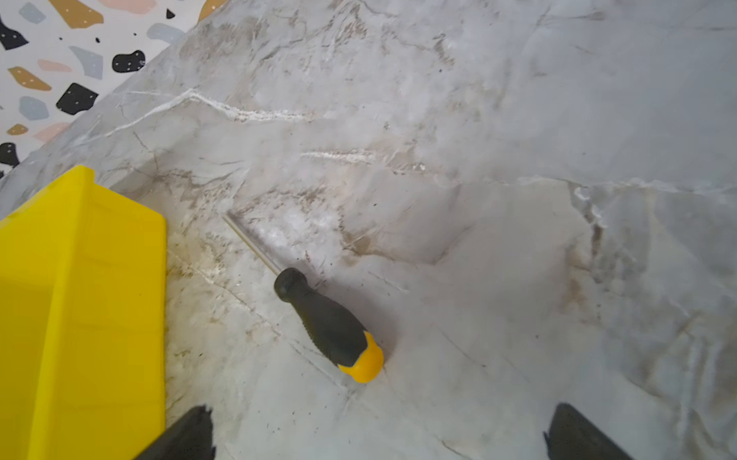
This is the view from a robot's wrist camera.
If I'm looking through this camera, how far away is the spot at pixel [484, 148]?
~0.213 metres

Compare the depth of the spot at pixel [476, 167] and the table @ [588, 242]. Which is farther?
The spot at pixel [476, 167]

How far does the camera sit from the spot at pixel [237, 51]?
~0.375 metres

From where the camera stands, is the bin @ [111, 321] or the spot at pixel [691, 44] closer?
The spot at pixel [691, 44]

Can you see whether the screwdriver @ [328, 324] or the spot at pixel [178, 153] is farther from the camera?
The spot at pixel [178, 153]

